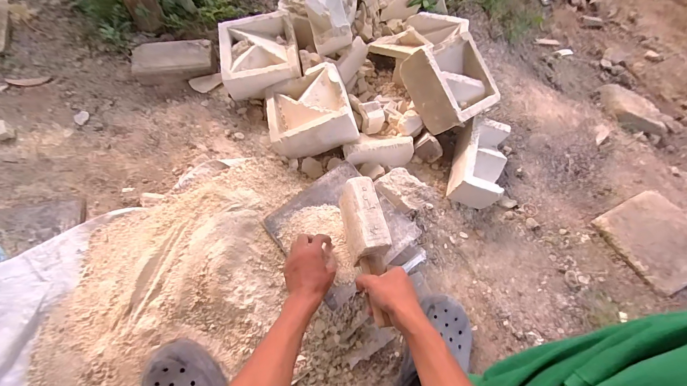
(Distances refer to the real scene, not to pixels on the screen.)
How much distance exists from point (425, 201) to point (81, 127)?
892 mm

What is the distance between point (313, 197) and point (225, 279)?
0.24 m

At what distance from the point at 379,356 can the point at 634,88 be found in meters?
1.50

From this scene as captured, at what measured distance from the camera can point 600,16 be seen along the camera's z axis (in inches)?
55.75

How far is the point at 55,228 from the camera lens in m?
0.66

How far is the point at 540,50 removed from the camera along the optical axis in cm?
125.3

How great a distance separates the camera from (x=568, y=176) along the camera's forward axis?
0.82 metres

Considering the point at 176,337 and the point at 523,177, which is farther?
the point at 523,177

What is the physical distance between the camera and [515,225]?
2.430ft

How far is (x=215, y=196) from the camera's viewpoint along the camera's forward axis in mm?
673

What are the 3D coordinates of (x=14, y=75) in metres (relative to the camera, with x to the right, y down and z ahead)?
(-0.932, -0.331, 0.860)

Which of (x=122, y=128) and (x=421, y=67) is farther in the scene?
(x=122, y=128)

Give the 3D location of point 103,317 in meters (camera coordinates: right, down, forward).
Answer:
(-0.445, 0.230, 0.565)

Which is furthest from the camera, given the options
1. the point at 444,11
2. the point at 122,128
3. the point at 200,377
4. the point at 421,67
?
the point at 444,11

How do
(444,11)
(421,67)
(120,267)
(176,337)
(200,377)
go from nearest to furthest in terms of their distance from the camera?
(200,377) < (176,337) < (120,267) < (421,67) < (444,11)

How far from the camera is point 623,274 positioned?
68.5 centimetres

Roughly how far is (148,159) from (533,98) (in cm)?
109.0

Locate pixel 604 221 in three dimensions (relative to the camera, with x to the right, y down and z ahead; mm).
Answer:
(614, 67, 717)

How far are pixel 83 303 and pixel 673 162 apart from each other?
1.75 m

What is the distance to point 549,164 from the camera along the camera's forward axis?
2.707 feet

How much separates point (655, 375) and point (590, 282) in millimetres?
512

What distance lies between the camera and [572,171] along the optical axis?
2.719ft

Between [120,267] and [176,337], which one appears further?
[120,267]
